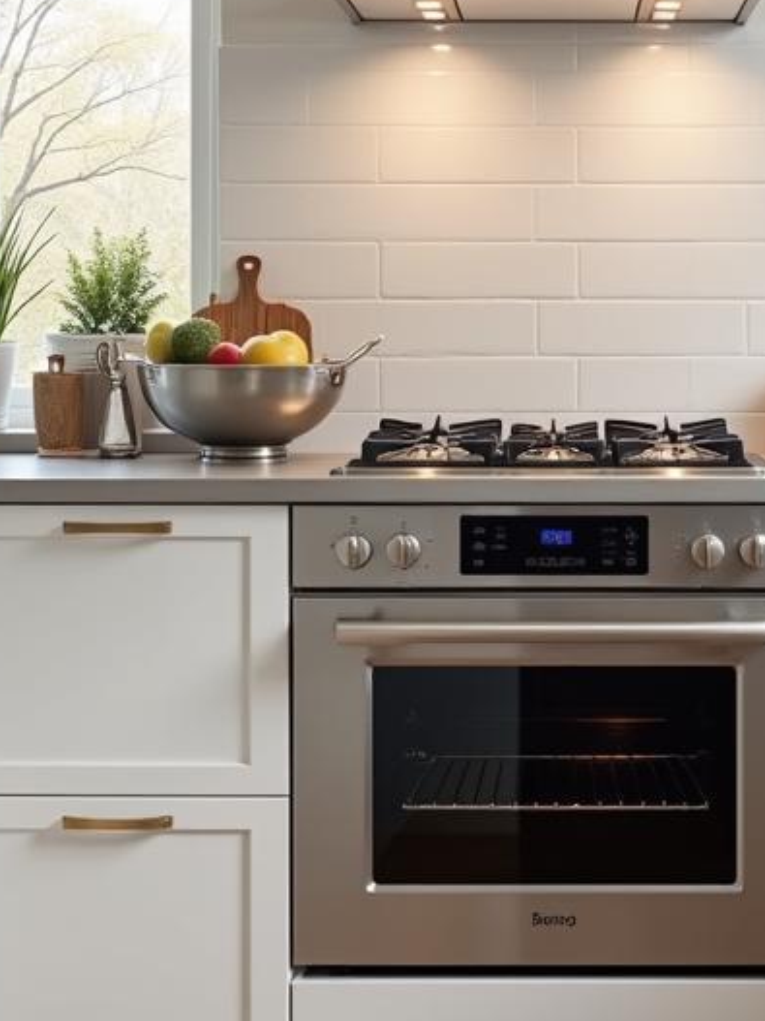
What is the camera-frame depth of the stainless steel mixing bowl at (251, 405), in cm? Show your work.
Edges: (125, 365), (379, 346)
Physical span across the view ≈ 39.5 cm
Span in pixels = √((379 − 125)² + (365 − 346)²) = 255 px
Focal length ≈ 1760 px
Distance from the camera = focal length × physical span ÷ span in pixels = 1760 × 39.5 ÷ 255 = 272.6 cm
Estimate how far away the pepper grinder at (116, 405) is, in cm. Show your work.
Edges: (117, 338), (119, 459)
Physical span across the view ≈ 20.1 cm
Span in pixels = √((119 − 117)² + (459 − 338)²) = 121 px
Distance from the camera = focal length × physical span ÷ span in pixels = 1760 × 20.1 ÷ 121 = 292.4 cm
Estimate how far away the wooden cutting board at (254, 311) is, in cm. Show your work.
Edges: (234, 271), (312, 345)
Physical span across the view ≈ 18.9 cm
Span in pixels = √((312 − 234)² + (345 − 271)²) = 108 px
Distance from the camera = focal length × physical span ÷ span in pixels = 1760 × 18.9 ÷ 108 = 308.0 cm
